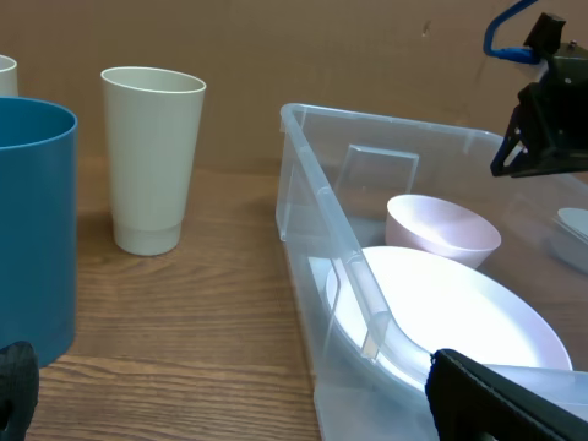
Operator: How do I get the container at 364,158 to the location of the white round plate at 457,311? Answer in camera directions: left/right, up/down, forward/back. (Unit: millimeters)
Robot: right 38; down 158; back 141
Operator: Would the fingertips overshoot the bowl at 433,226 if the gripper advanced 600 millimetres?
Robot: yes
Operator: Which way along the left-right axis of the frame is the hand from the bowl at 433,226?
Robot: left
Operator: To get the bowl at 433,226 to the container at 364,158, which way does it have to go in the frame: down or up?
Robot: up
